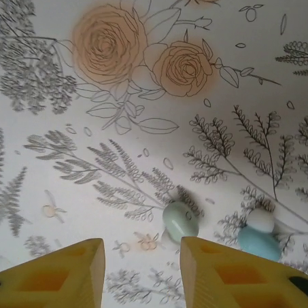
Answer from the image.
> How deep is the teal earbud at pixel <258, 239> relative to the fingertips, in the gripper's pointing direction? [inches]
roughly 1.1 in
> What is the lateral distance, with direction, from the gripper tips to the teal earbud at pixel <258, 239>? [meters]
0.057 m to the right
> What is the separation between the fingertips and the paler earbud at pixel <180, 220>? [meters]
roughly 0.044 m
